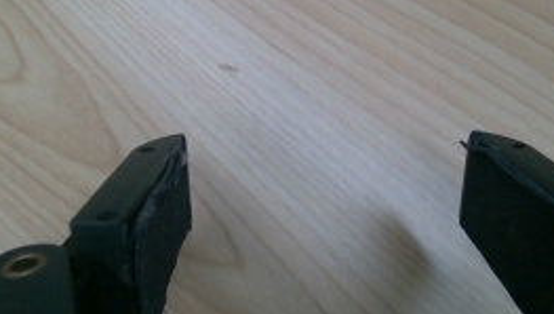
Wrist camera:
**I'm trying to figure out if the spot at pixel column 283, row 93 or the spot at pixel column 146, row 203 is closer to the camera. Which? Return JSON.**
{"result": "spot at pixel column 146, row 203"}

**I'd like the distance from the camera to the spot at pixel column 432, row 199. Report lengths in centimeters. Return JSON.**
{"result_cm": 12.6}

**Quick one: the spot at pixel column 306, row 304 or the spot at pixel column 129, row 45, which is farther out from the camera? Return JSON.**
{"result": "spot at pixel column 129, row 45"}

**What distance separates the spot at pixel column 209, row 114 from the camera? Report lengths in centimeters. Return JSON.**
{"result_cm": 12.7}

